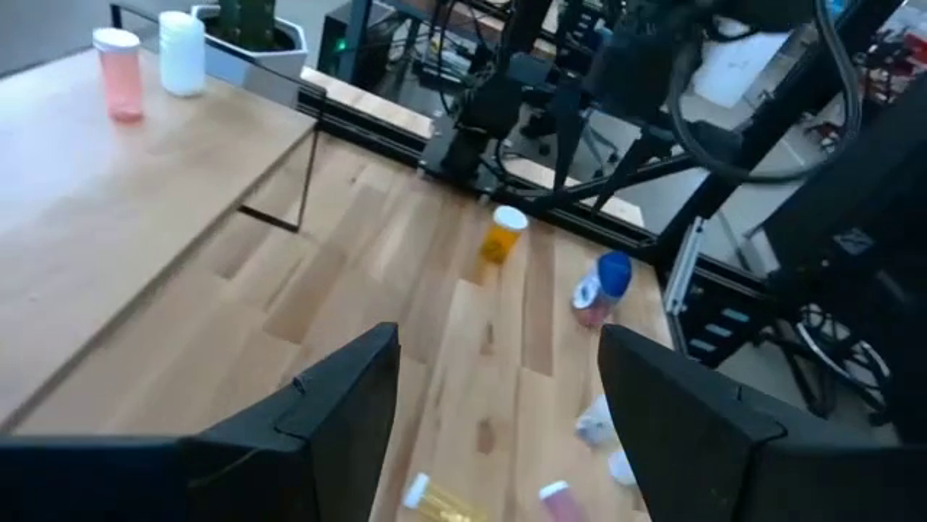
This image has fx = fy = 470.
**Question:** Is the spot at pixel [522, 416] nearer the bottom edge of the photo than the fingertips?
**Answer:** Yes.

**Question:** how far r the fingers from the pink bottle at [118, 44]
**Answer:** 381 millimeters.

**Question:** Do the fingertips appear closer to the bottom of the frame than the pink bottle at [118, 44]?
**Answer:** Yes.

